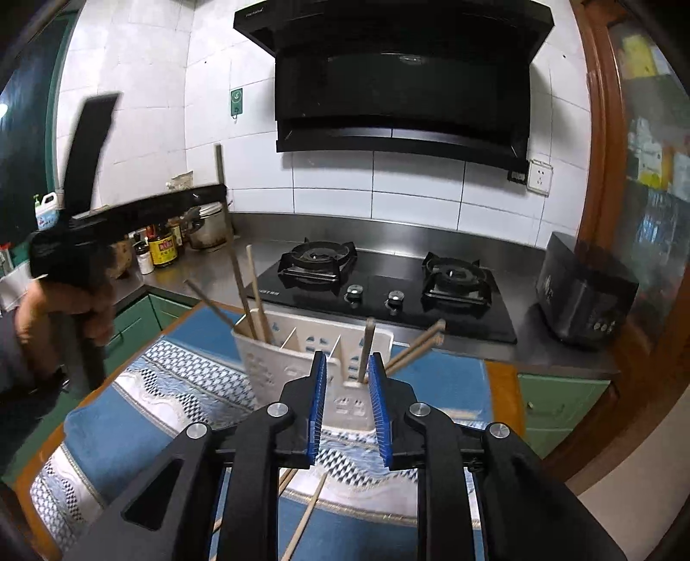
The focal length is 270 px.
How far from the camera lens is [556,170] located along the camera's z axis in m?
0.650

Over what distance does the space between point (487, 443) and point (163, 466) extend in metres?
0.093

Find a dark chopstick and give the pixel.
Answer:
(367, 350)

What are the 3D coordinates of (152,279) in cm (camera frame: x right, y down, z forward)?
(-71.9, -5.4, 81.2)

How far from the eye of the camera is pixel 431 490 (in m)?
0.048

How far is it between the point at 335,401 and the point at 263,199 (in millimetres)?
1002

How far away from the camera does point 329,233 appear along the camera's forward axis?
103.8 cm

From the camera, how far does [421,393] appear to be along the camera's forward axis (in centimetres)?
40.4

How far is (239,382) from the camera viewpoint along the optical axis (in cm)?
41.5

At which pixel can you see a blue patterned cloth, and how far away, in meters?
[142,414], 0.319 meters

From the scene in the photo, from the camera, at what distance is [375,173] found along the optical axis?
896 millimetres

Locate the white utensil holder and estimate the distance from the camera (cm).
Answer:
[276,367], 30.6 cm

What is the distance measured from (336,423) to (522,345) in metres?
0.481

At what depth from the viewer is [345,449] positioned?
1.035ft

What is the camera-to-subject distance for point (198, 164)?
1080mm

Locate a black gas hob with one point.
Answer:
(388, 289)

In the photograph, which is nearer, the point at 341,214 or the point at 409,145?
the point at 409,145

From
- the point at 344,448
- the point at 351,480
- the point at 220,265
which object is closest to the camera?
the point at 351,480

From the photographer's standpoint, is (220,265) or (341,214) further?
(341,214)

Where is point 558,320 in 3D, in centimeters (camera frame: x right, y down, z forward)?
(55.2, 6.9, 51.8)

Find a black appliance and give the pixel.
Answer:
(582,294)

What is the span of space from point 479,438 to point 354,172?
98.3cm
